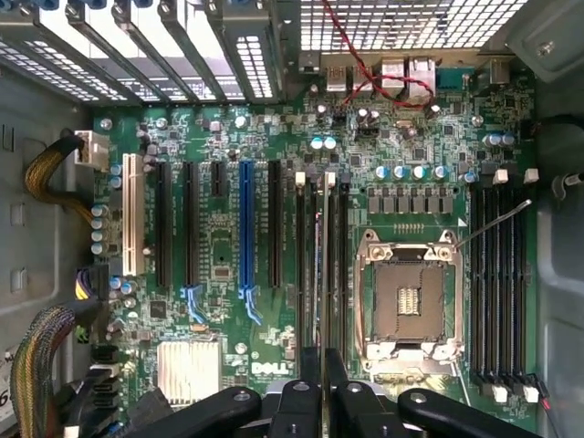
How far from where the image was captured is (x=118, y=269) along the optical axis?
0.857 ft

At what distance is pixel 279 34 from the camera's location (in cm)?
19.1

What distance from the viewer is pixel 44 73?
0.205 m

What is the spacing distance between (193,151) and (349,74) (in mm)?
124

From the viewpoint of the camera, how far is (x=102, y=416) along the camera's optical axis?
25.5cm

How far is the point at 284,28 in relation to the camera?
198 millimetres

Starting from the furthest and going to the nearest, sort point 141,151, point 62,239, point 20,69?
point 141,151
point 62,239
point 20,69

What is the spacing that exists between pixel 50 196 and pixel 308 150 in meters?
0.170

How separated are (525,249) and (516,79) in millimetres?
122

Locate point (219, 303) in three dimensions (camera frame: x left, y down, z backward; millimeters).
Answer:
(53, 59, -264)

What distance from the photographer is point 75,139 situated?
0.707 ft

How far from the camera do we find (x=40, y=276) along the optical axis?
0.224m

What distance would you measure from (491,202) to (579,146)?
5.9 cm

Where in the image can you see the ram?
(321, 275)

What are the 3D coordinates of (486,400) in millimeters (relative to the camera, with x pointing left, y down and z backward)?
(-141, 128, -256)

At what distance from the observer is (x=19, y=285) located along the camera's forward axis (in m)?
0.207

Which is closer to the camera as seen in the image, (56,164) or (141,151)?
(56,164)

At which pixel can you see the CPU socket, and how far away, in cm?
(408, 292), 25.8 cm

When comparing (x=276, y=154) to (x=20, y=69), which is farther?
(x=276, y=154)
